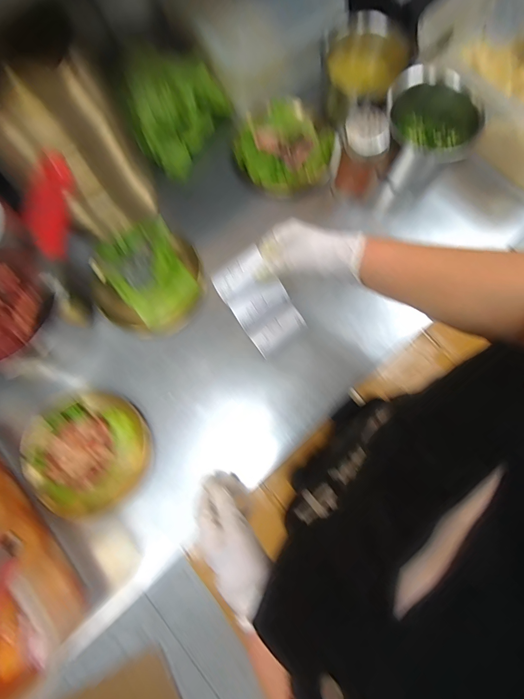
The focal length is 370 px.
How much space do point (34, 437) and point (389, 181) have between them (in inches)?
25.91

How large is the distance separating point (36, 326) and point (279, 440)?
366 mm

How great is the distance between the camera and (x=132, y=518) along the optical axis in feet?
1.616

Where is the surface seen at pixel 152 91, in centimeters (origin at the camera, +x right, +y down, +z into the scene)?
(-17.1, -40.1, 56.9)

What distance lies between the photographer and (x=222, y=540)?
15.41 inches

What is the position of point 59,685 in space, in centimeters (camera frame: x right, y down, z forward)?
(-62.4, 103.5, 113.2)

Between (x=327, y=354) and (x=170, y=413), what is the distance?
244mm

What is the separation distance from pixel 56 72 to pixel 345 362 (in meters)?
0.499

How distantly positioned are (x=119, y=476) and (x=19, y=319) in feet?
0.820

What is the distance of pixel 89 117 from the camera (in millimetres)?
457

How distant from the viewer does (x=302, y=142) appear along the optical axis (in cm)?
60.3

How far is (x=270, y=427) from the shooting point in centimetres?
53.0

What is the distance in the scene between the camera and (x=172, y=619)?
1172mm

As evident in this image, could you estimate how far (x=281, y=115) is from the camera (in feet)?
1.994

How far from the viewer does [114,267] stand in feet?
1.795

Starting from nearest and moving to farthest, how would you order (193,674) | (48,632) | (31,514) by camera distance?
(48,632) < (31,514) < (193,674)

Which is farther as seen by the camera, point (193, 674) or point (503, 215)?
point (193, 674)

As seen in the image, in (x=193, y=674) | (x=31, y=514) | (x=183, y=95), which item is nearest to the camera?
(x=31, y=514)

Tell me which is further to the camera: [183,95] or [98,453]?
[183,95]

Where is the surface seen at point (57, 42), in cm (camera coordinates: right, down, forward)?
(-22.4, -33.5, 40.0)

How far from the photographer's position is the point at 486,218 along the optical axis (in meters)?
0.608

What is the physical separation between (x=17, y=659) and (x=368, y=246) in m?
0.631

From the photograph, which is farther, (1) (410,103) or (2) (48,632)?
(1) (410,103)
